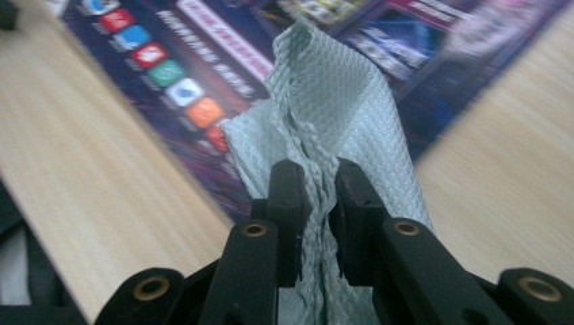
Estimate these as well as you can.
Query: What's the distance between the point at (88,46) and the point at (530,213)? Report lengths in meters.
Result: The Euclidean distance from the point at (88,46) to the point at (530,213) measures 0.226 m.
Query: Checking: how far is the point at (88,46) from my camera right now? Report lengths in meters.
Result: The camera is separated from the point at (88,46) by 0.154 m.
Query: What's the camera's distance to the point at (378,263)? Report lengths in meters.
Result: The point at (378,263) appears at a camera distance of 0.069 m.
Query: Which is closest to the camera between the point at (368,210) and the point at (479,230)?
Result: For the point at (368,210) versus the point at (479,230), closer to the camera is the point at (368,210).
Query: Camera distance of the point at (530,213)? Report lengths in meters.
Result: The z-distance from the camera to the point at (530,213) is 0.124 m.
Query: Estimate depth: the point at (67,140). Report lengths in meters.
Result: The depth of the point at (67,140) is 0.139 m.
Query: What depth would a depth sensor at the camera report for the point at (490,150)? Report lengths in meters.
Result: The camera depth at the point at (490,150) is 0.134 m.
